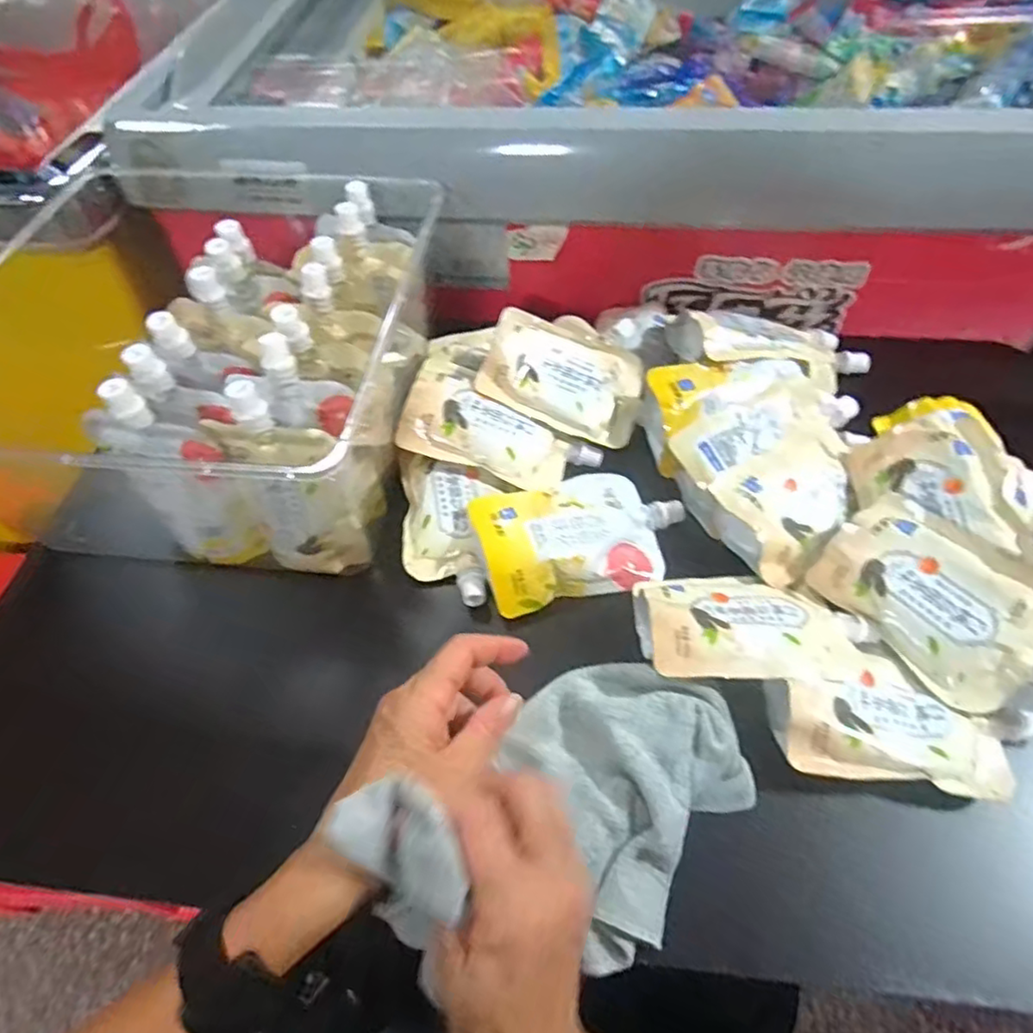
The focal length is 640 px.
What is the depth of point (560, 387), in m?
0.496
